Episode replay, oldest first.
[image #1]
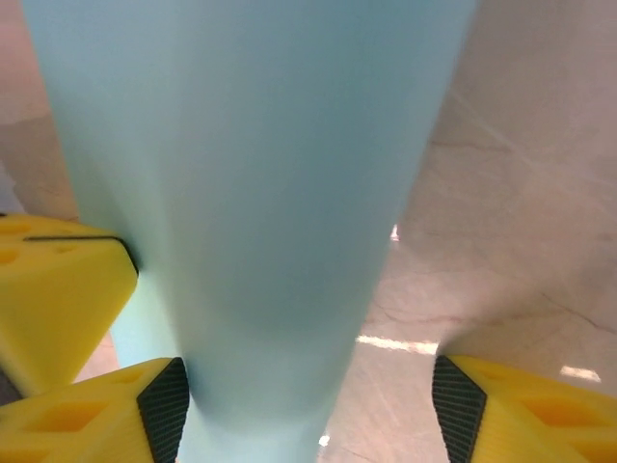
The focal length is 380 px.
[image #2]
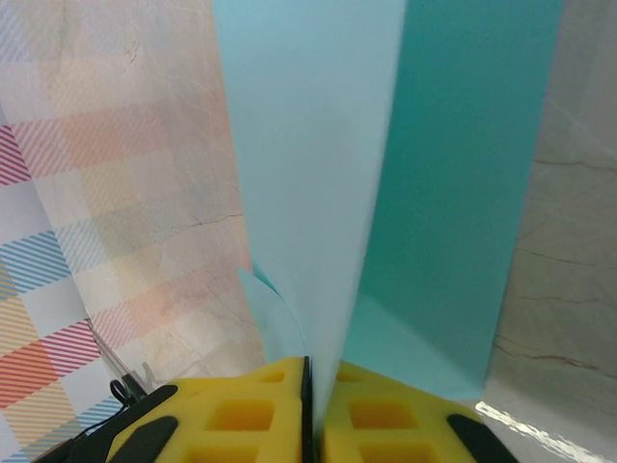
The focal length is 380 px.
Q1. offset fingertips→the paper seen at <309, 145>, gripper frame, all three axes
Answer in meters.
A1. left 0.000 metres, then up 0.046 metres, then forward 0.045 metres

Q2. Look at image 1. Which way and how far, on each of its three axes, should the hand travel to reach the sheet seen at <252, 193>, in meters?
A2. left 0.013 metres, then up 0.044 metres, then forward 0.009 metres

